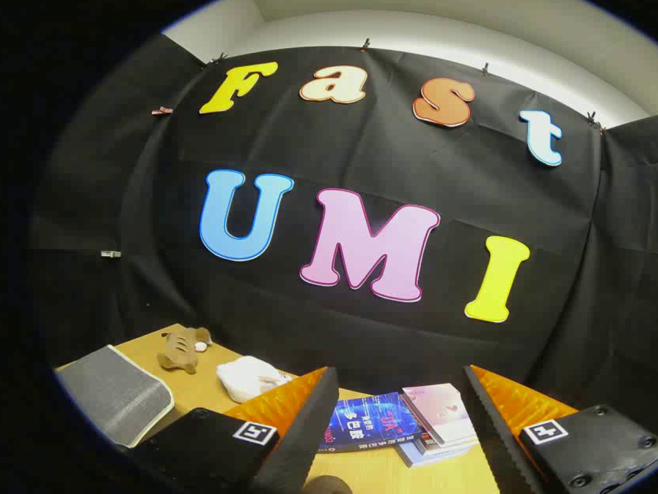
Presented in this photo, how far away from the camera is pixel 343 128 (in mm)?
733

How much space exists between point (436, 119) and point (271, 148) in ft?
1.748

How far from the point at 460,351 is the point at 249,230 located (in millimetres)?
785

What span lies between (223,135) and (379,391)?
1163 millimetres

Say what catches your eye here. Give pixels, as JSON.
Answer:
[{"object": "wooden bench", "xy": [399, 492]}, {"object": "pale wall strip", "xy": [445, 42]}, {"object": "black cloth wall", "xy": [641, 232]}]

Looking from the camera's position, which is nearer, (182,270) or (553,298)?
(553,298)

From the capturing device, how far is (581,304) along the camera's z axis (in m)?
0.516

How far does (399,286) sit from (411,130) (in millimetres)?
541

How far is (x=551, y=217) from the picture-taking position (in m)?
0.583

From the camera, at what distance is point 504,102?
0.610m

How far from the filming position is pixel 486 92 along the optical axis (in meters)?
0.624

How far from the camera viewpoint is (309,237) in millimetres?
752

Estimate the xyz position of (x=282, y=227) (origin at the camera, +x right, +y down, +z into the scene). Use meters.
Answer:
(-0.141, -0.068, 0.770)

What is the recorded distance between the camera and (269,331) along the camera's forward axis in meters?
0.787

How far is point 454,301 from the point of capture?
66.2 centimetres

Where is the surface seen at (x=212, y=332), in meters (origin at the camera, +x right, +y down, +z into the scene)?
(-0.459, 0.337, 0.849)

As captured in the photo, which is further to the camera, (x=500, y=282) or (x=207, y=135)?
(x=207, y=135)
